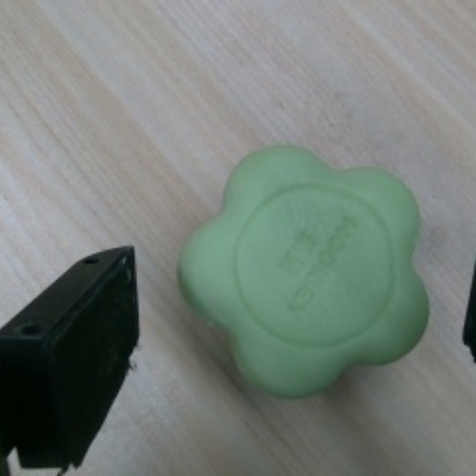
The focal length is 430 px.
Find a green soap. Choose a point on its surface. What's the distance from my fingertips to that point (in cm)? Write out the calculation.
Where the fingertips would meet: pixel (293, 262), depth ≈ 11.2 cm
Green soap: pixel (298, 276), depth ≈ 10.2 cm
Ahead = object depth − fingertip depth = 10.2 − 11.2 = -1.0 cm
Right of the fingertips ≈ 0.1 cm
Down from the fingertips ≈ 0.3 cm
Total distance = √(ahead² + right² + down²) = √((-1.0)² + 0.1² + 0.3²) = 1.0 cm
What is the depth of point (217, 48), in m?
0.145
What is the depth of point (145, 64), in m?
0.143
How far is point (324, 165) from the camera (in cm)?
11.1
